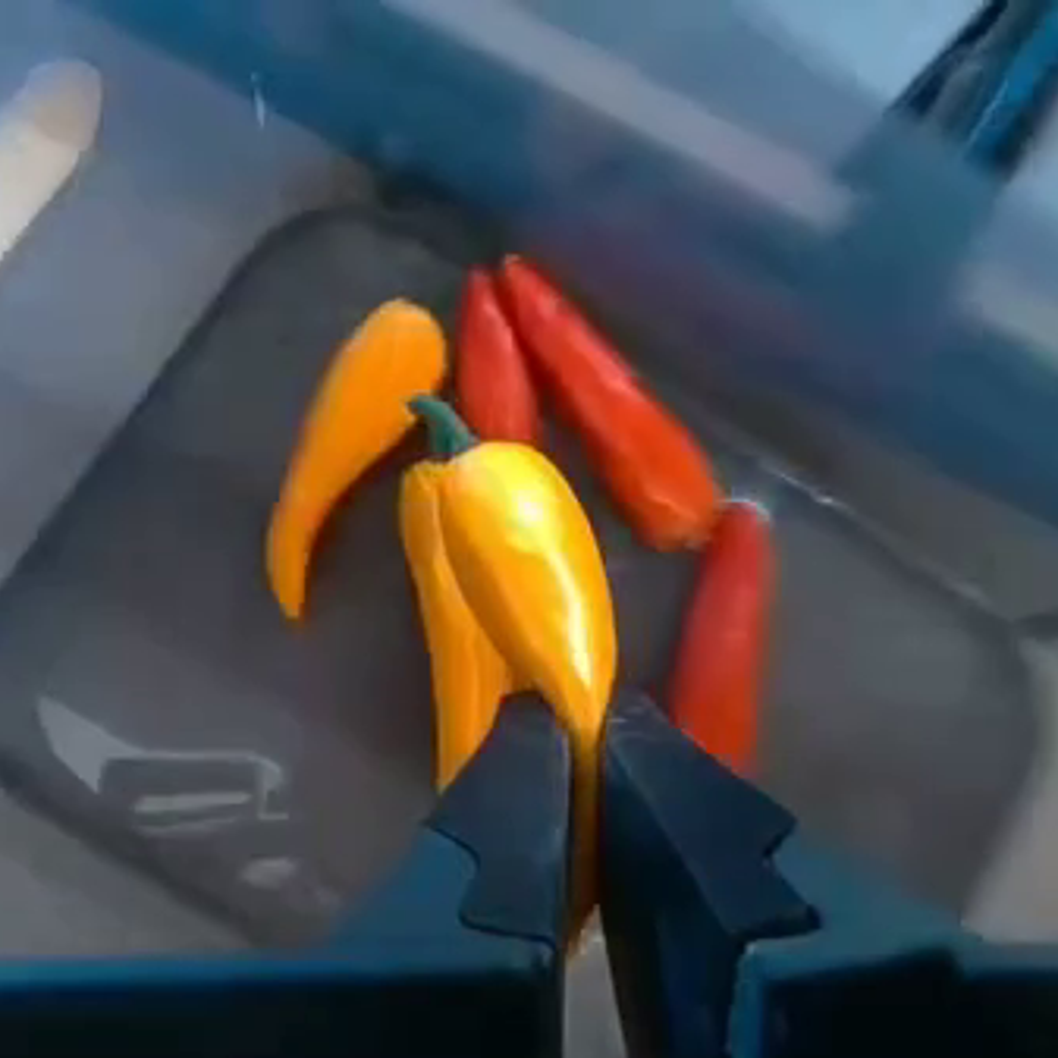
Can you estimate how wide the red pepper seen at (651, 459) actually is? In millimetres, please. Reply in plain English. The red pepper seen at (651, 459) measures 14 mm across.
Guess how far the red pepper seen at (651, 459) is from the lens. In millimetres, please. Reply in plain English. The z-distance from the camera to the red pepper seen at (651, 459) is 179 mm.
